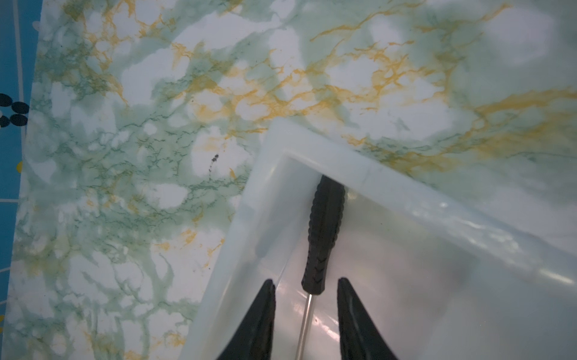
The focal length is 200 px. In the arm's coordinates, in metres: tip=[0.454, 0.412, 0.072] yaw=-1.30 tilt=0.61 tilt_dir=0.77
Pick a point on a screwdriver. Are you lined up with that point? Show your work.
Screwdriver: at (323, 223)
Going straight down, the gripper lands at: (316, 262)
Error right in the picture ≈ 0.005 m
Error up in the picture ≈ 0.023 m
Picture right, in the arm's axes = (cos(yaw), sin(yaw)) = (cos(-1.30), sin(-1.30)) = (0.267, -0.964)
Picture up, in the arm's axes = (-sin(yaw), cos(yaw)) = (0.964, 0.267)
Move = error right × picture right + error up × picture up = 0.005 × (0.267, -0.964) + 0.023 × (0.964, 0.267) = (0.024, 0.001) m
Goal = tip + move = (0.454, 0.412) + (0.024, 0.001) = (0.478, 0.413) m
Length of the move = √(0.024² + 0.001²) = 0.024 m
Lined up (within 0.02 m)? 0.024 ≥ 0.02, so no
